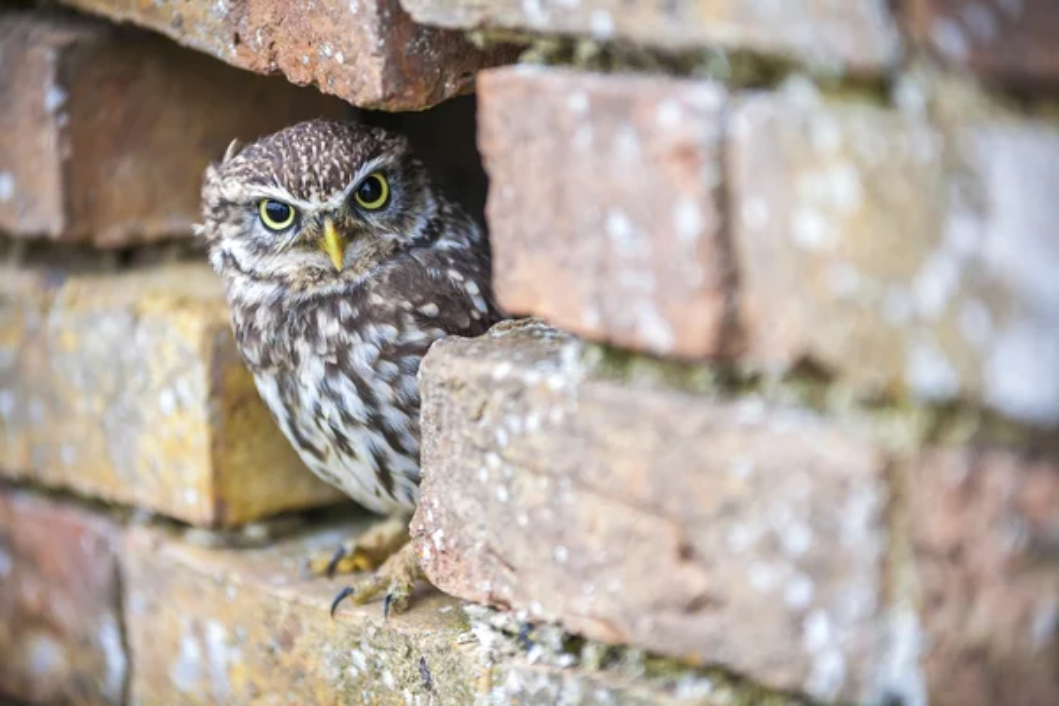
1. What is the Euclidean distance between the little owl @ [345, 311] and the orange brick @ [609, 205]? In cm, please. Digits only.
22.0
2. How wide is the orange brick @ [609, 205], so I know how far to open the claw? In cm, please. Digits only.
9.2
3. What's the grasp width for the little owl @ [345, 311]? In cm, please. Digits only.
9.9
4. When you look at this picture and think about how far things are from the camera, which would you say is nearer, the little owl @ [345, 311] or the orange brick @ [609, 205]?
orange brick
